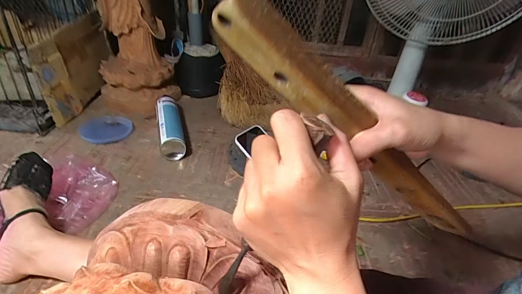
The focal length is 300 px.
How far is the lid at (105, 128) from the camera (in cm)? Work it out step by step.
Opposite edges: (78, 133), (133, 125)
True span ≈ 16.1 cm
Span in the image = √((133 − 78)² + (133 − 125)²) = 56 px
Depth = focal length × true span ÷ span in the image = 300 × 16.1 ÷ 56 = 86.2 cm
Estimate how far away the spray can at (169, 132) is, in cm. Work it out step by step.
Opposite edges: (163, 95), (175, 160)
True span ≈ 18.9 cm
Span in the image = √((175 − 163)² + (160 − 95)²) = 66 px
Depth = focal length × true span ÷ span in the image = 300 × 18.9 ÷ 66 = 85.9 cm
